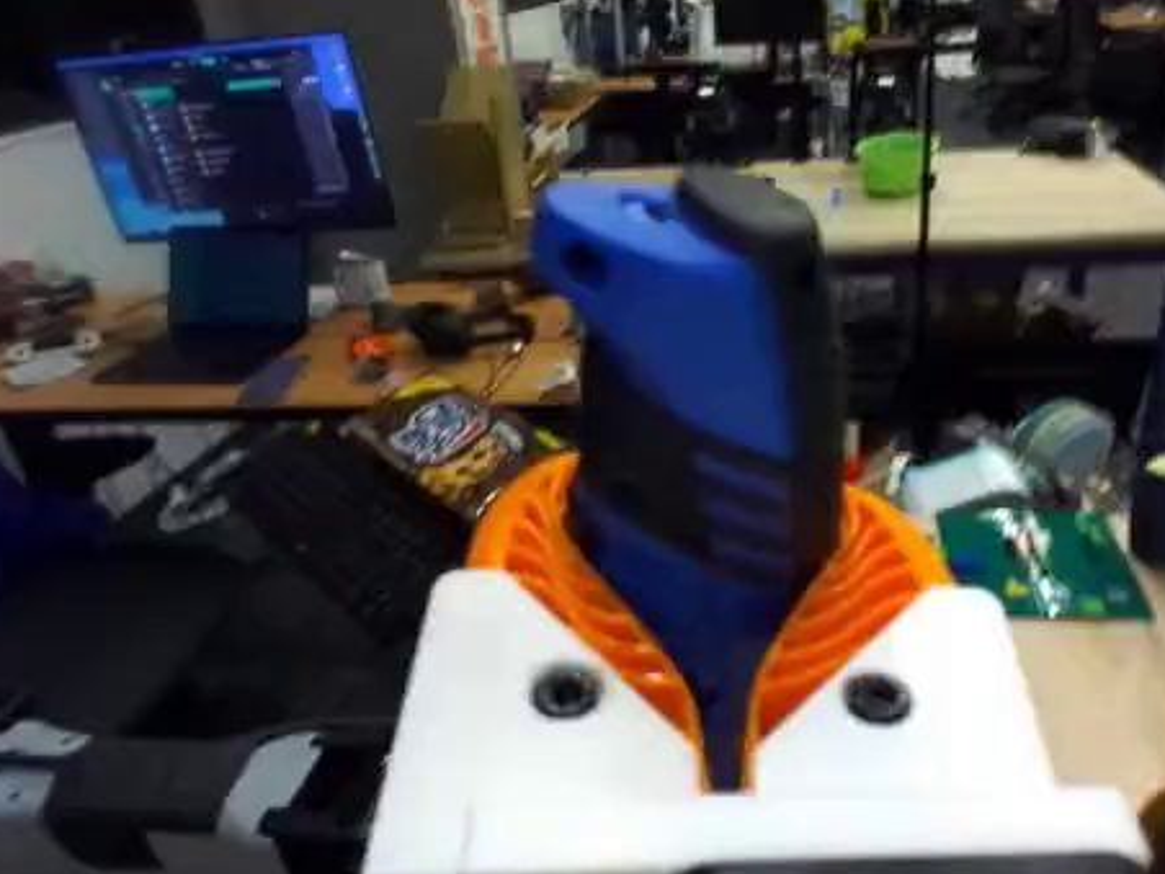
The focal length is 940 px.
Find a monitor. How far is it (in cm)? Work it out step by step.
Pixel: (228, 135)
Edges: (218, 45), (232, 227)
Span in the image = √((232 - 218)² + (227 - 45)²) = 183 px
Actual span ≈ 35.4 cm
Distance = focal length · actual span / span in the image = 940 · 35.4 / 183 = 181.8 cm
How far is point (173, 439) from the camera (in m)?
2.942
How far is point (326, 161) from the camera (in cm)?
183.4
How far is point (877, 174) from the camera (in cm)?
257.3
